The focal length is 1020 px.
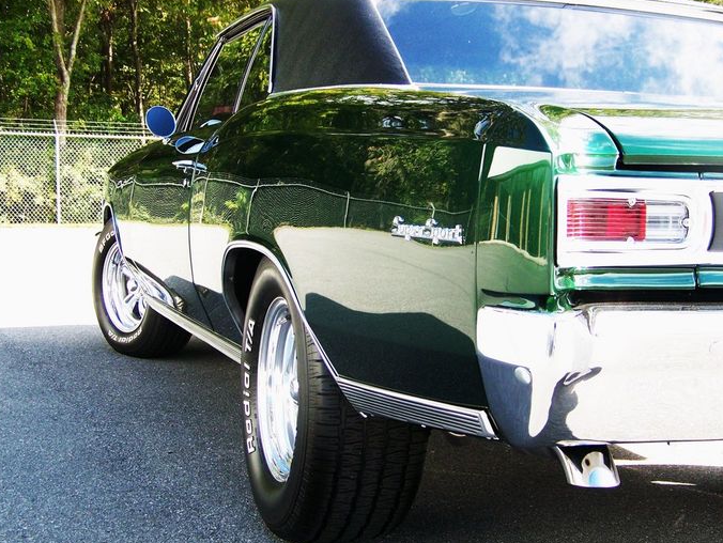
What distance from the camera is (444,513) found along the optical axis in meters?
3.37

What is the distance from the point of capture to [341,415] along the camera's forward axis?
9.30 ft

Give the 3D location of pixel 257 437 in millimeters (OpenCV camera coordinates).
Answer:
(-348, 556, 3394)

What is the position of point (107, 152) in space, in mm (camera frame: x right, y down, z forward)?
(-4382, -2057, 17533)

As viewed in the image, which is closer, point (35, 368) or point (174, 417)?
point (174, 417)

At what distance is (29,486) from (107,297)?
103 inches

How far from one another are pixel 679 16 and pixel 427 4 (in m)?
1.07

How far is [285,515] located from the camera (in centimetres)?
301

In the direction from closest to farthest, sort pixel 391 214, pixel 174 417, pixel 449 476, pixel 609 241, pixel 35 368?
1. pixel 609 241
2. pixel 391 214
3. pixel 449 476
4. pixel 174 417
5. pixel 35 368

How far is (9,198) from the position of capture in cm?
1681

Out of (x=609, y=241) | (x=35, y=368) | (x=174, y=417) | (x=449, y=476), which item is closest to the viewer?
(x=609, y=241)

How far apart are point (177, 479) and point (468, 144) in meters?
2.02

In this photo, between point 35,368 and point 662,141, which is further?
point 35,368

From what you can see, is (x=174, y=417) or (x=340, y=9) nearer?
(x=340, y=9)

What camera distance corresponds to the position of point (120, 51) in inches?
1196

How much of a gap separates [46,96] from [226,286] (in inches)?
939

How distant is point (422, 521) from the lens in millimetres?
3289

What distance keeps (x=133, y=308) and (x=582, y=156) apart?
429 cm

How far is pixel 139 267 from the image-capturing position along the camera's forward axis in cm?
507

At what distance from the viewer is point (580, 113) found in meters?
2.27

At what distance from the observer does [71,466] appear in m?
3.91

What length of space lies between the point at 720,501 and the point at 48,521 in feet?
7.53

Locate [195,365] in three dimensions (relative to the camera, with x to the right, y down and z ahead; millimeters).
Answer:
(-946, 532, 5778)
